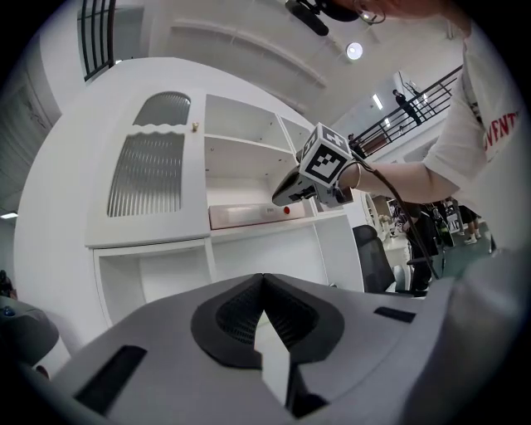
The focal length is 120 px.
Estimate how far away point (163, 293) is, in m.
0.315
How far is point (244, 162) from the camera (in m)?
0.503
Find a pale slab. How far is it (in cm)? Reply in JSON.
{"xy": [249, 216], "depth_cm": 31.9}
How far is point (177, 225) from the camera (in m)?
0.222
